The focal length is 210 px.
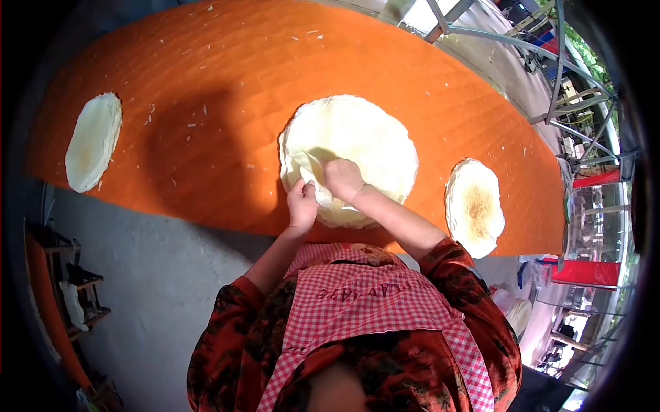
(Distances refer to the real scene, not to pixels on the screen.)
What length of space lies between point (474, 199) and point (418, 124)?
377mm

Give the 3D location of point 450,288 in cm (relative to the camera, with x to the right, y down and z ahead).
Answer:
(18.8, 12.3, 26.4)

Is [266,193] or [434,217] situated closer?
[266,193]

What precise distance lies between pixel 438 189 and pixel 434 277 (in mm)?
450

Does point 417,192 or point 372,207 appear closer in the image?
point 372,207

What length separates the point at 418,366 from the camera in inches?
5.71

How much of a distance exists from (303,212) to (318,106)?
12.65 inches

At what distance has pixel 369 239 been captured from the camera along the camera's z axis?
632mm

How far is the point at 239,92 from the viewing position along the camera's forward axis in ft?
1.715

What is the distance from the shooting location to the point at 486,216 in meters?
0.724

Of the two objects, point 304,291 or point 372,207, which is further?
point 372,207

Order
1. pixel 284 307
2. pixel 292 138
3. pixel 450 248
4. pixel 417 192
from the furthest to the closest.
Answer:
pixel 417 192, pixel 292 138, pixel 450 248, pixel 284 307

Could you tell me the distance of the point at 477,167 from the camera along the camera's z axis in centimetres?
70.1

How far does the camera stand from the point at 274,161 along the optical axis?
0.538 m

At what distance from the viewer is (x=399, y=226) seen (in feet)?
1.249

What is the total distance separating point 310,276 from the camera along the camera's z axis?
321 mm

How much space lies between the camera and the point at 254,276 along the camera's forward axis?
0.376 m

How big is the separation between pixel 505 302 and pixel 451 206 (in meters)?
1.907

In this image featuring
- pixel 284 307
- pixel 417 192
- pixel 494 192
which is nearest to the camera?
pixel 284 307

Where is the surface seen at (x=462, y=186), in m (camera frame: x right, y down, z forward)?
(0.513, -0.079, 0.675)

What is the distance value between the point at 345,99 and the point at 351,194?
336mm

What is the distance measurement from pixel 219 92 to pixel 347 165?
455 millimetres

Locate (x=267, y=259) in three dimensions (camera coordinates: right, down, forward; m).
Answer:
(-0.116, 0.103, 0.398)
